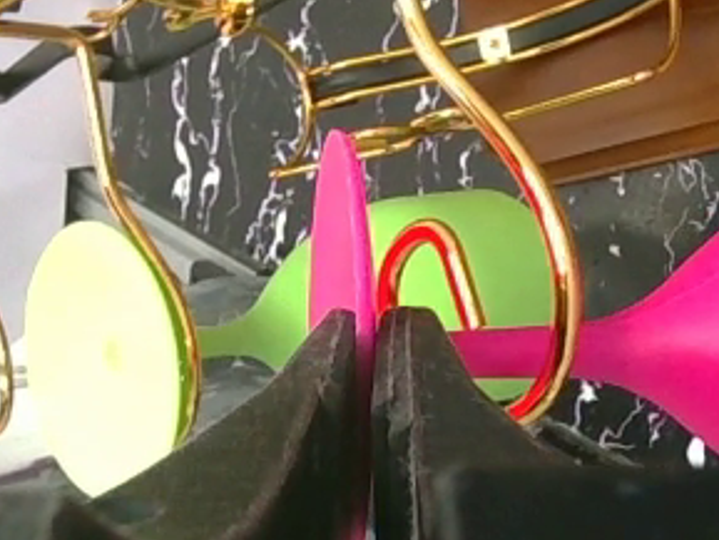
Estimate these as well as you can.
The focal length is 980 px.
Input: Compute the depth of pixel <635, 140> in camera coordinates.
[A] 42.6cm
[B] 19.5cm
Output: [A]
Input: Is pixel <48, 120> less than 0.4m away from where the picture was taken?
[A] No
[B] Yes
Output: [A]
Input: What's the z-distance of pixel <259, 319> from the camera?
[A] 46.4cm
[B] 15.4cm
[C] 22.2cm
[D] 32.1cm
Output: [D]
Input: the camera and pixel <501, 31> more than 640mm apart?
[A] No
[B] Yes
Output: [A]
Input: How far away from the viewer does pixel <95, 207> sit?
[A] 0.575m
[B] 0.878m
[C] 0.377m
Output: [B]
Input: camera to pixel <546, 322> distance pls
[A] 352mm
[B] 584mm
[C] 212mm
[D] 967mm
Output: [A]
